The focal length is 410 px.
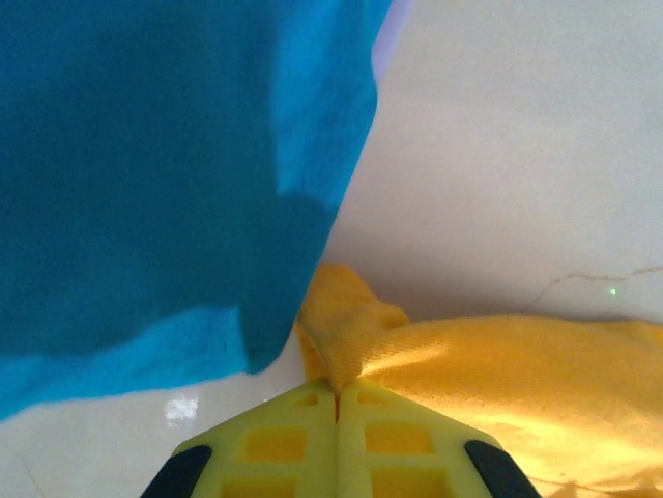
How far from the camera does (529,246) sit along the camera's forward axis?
19.0 centimetres

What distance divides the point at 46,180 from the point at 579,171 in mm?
214

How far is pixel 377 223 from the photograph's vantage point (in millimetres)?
174

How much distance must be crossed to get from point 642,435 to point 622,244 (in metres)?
0.090

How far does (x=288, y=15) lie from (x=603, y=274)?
0.616 feet

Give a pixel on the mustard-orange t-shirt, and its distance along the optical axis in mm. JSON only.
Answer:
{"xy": [497, 374], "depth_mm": 166}

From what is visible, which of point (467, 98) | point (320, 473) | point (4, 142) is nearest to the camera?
point (320, 473)

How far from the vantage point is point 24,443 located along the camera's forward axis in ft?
0.557

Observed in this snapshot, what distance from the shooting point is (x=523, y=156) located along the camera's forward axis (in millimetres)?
179

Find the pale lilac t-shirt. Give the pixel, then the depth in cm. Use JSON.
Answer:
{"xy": [388, 31], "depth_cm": 15.6}

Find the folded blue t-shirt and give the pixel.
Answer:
[155, 156]

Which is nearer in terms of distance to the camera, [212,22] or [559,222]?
[212,22]

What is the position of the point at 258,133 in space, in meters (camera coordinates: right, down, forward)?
(-0.027, -0.042, 0.148)

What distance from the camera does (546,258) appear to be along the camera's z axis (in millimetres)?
193

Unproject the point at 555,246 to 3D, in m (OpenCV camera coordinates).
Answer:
(0.107, -0.001, 0.193)

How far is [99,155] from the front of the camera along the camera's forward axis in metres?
0.135

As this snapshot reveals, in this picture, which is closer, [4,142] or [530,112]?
[4,142]

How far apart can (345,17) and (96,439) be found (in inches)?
7.88

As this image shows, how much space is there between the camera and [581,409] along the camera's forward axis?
0.579 feet

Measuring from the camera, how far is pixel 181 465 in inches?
2.30
